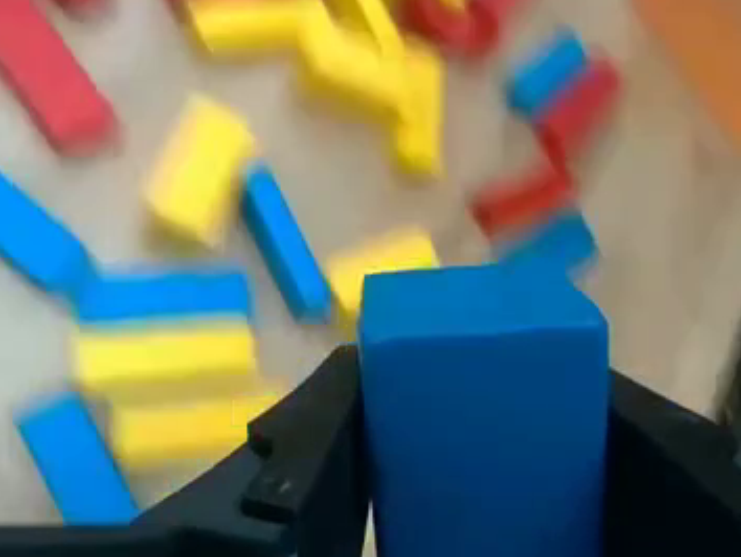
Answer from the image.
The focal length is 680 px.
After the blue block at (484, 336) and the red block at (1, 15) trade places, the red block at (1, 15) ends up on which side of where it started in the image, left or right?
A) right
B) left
A
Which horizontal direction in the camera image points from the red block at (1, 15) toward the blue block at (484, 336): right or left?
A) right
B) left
A
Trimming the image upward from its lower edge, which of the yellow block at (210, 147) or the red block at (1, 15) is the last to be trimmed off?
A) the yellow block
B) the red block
B
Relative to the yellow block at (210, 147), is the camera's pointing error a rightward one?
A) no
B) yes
B
